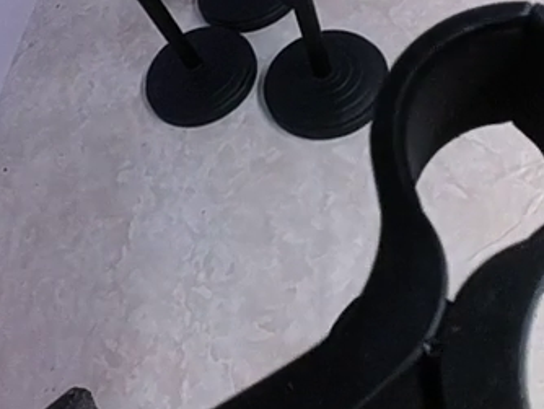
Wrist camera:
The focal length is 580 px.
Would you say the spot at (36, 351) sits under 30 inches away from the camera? yes
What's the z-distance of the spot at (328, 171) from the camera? 18.5 inches
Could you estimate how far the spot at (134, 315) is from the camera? 18.1 inches
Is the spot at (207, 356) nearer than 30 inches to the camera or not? yes
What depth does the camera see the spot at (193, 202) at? 19.3 inches
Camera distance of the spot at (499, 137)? 17.2 inches
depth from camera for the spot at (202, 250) 18.5 inches
